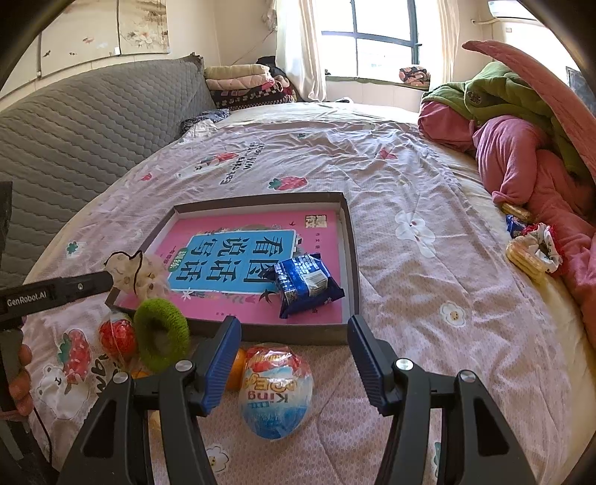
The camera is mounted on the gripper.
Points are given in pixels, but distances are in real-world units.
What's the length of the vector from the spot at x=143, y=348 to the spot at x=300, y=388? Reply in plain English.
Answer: I'd say 0.168 m.
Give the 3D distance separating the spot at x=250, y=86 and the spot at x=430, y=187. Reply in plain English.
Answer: They're about 1.693 m apart.
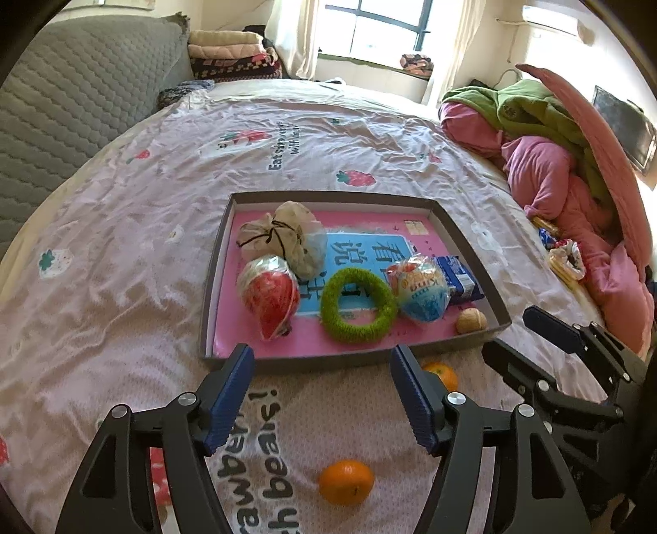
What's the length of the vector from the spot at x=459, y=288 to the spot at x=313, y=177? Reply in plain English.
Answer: I'd say 0.294 m.
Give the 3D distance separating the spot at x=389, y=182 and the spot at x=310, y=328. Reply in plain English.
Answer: They're about 0.335 m apart.
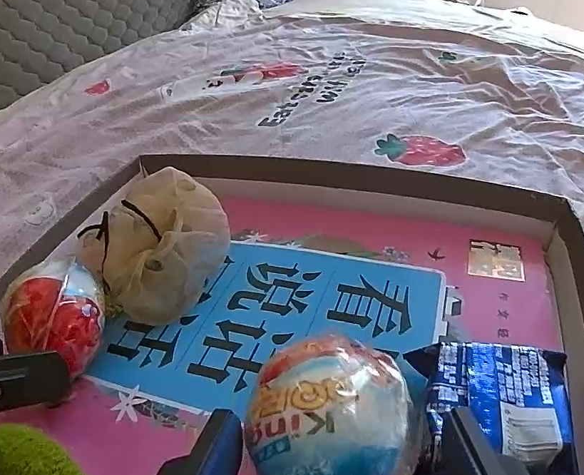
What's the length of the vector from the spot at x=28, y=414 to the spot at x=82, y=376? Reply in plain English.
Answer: I'd say 0.034 m.
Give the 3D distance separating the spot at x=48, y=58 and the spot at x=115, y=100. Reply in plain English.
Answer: They're about 0.443 m apart.
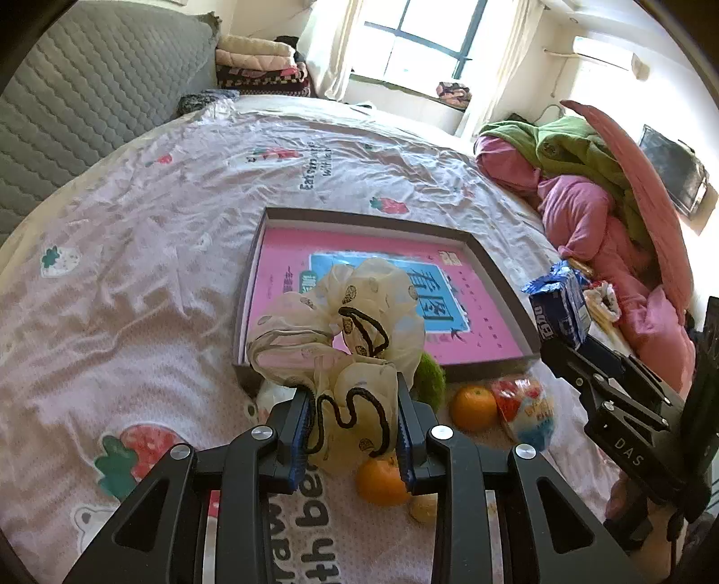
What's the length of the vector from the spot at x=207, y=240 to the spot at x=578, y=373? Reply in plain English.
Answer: I'd say 0.363 m.
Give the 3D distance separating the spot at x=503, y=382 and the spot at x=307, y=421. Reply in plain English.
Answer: They're about 0.195 m apart.
